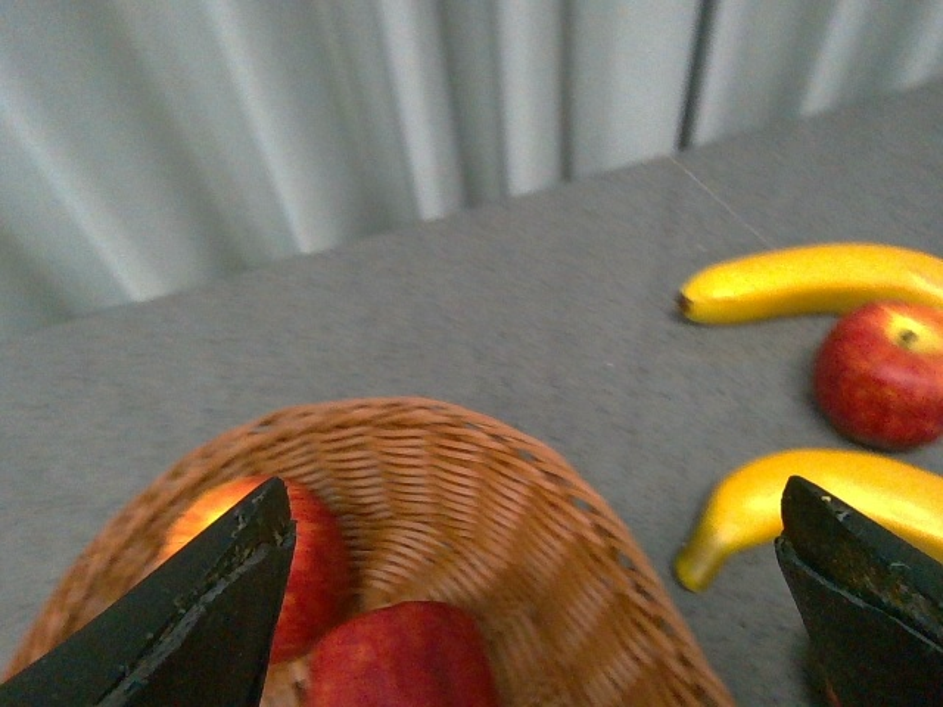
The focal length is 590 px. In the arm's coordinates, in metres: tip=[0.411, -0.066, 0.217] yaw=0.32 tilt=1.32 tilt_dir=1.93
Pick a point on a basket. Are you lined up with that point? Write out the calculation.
Basket: at (460, 511)
Spot straight below the gripper: below the image
Gap right in the image ≈ -0.033 m
Gap up in the image ≈ 0.089 m
Image right, in the arm's axes = (cos(yaw), sin(yaw)) = (cos(0.32), sin(0.32)) = (0.949, 0.315)
Image up, in the arm's axes = (-sin(yaw), cos(yaw)) = (-0.315, 0.949)
Move = gap right * image right + gap up * image up = -0.033 * (0.949, 0.315) + 0.089 * (-0.315, 0.949) = (-0.059, 0.074) m
New position = tip + move = (0.411, -0.066) + (-0.059, 0.074) = (0.352, 0.008) m
Distance to move = sqrt((-0.059)^2 + 0.074^2) = 0.095 m
Lined up (within 0.02 m)? 0.095 >= 0.02, so no
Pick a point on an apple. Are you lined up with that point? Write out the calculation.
Apple: at (878, 360)
Spot straight below the gripper: below the image
Gap right in the image ≈ 0.168 m
Gap up in the image ≈ 0.137 m
Image right, in the arm's axes = (cos(yaw), sin(yaw)) = (cos(0.32), sin(0.32)) = (0.949, 0.315)
Image up, in the arm's axes = (-sin(yaw), cos(yaw)) = (-0.315, 0.949)
Move = gap right * image right + gap up * image up = 0.168 * (0.949, 0.315) + 0.137 * (-0.315, 0.949) = (0.116, 0.183) m
New position = tip + move = (0.411, -0.066) + (0.116, 0.183) = (0.527, 0.117) m
Distance to move = sqrt(0.116^2 + 0.183^2) = 0.217 m
Lined up (within 0.02 m)? 0.217 >= 0.02, so no
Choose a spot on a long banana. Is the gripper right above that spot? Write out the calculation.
Long banana: at (827, 279)
Spot straight below the gripper: below the image
Gap right in the image ≈ 0.187 m
Gap up in the image ≈ 0.227 m
Image right, in the arm's axes = (cos(yaw), sin(yaw)) = (cos(0.32), sin(0.32)) = (0.949, 0.315)
Image up, in the arm's axes = (-sin(yaw), cos(yaw)) = (-0.315, 0.949)
Move = gap right * image right + gap up * image up = 0.187 * (0.949, 0.315) + 0.227 * (-0.315, 0.949) = (0.106, 0.274) m
New position = tip + move = (0.411, -0.066) + (0.106, 0.274) = (0.517, 0.208) m
Distance to move = sqrt(0.106^2 + 0.274^2) = 0.294 m
Lined up (within 0.02 m)? 0.294 >= 0.02, so no
